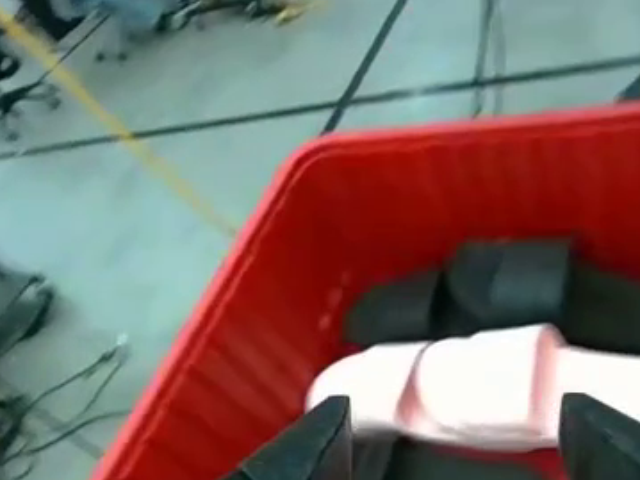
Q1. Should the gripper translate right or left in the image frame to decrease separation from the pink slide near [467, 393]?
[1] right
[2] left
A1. [1] right

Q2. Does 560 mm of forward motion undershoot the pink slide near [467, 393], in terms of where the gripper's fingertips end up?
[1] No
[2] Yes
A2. [1] No

